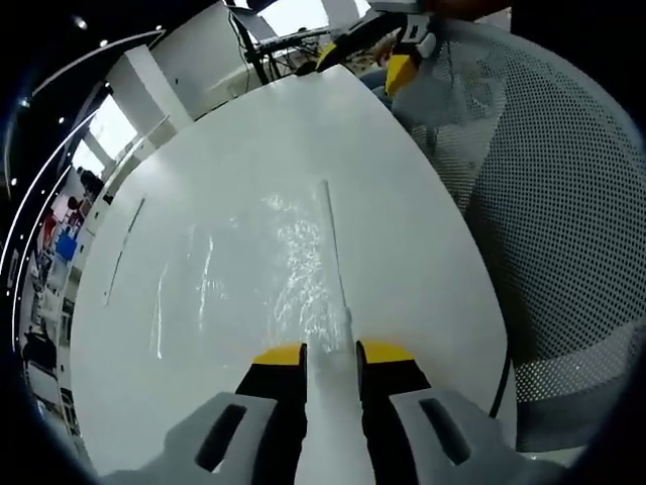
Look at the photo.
Q1. I'd like the distance from the camera to the spot at pixel x=204, y=290.
A1. 192 mm

Q2. If I'm looking through this camera, how far away is the spot at pixel x=212, y=337?
A2. 162 mm

Q3. Is it more than 74 mm from the camera to the spot at pixel x=447, y=245? Reply YES or NO.
A3. YES

Q4. Distance from the spot at pixel x=500, y=231 to the spot at pixel x=212, y=337?
A4. 281 mm

Q5. Which is nearer to the camera, would you say: the spot at pixel x=425, y=208 or the spot at pixel x=353, y=104?
A5. The spot at pixel x=425, y=208

